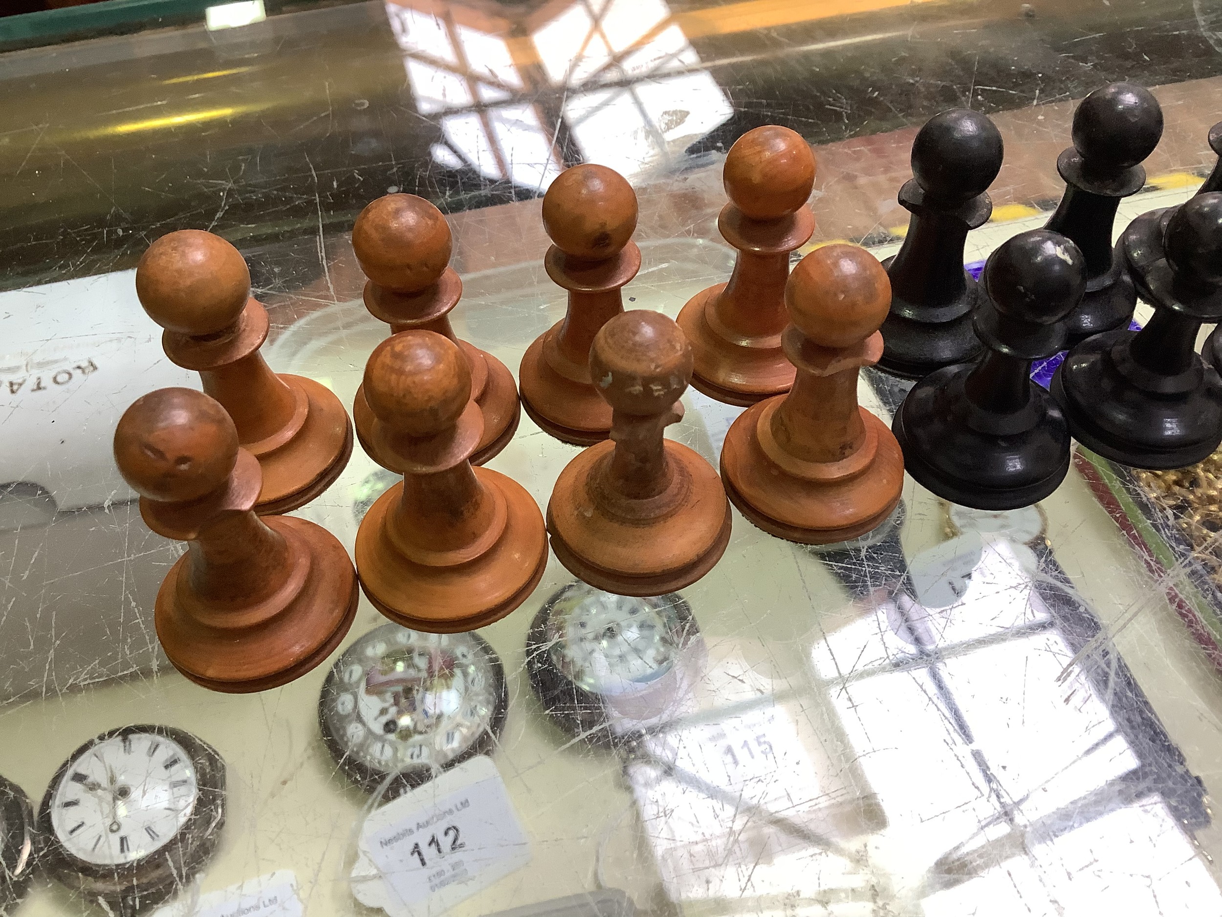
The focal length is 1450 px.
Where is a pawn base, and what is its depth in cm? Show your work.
Pixel: (281, 619)
Opposite edges: (174, 663), (355, 575)
Size in the image = √((355 − 174)² + (663 − 575)²) = 201 px
Physical size ≈ 3.2 cm
Distance = focal length × physical size ÷ size in the image = 1450 × 3.2 ÷ 201 = 23.1 cm
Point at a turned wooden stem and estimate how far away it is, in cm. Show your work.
Pixel: (237, 560)
Opposite edges: (188, 565), (289, 555)
Size in the image = √((289 − 188)² + (565 − 555)²) = 101 px
Physical size ≈ 1.5 cm
Distance = focal length × physical size ÷ size in the image = 1450 × 1.5 ÷ 101 = 21.5 cm
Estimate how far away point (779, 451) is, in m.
0.241
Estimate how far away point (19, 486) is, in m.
0.269
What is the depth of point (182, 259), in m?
0.217
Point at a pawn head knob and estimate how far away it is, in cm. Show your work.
Pixel: (175, 445)
Opposite edges: (115, 448), (236, 443)
Size in the image = √((236 − 115)² + (448 − 443)²) = 121 px
Physical size ≈ 1.6 cm
Distance = focal length × physical size ÷ size in the image = 1450 × 1.6 ÷ 121 = 19.2 cm
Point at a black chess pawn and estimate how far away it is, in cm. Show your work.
Pixel: (998, 391)
Opposite edges: (962, 504), (1050, 233)
Size in the image = √((1050 − 962)² + (504 − 233)²) = 285 px
Physical size ≈ 4.8 cm
Distance = focal length × physical size ÷ size in the image = 1450 × 4.8 ÷ 285 = 24.4 cm
